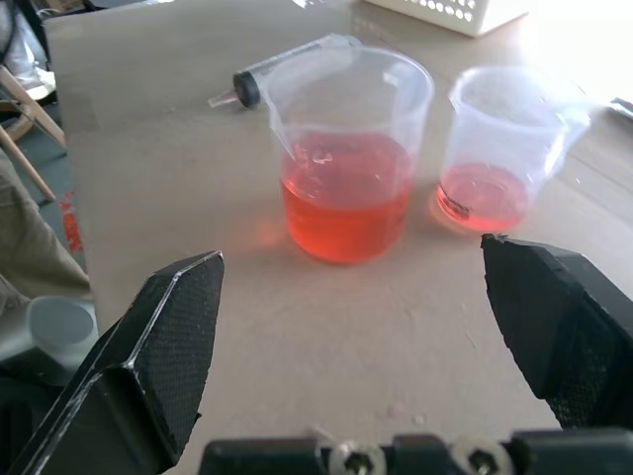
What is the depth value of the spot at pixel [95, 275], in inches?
9.6 inches
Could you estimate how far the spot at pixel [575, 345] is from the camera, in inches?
2.6 inches
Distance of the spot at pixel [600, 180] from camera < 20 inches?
Yes
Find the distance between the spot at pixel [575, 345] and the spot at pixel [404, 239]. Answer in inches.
7.5 inches
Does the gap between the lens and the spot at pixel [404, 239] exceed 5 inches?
Yes
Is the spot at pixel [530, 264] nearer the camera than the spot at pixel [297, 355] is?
Yes
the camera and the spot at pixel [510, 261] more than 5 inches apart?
No
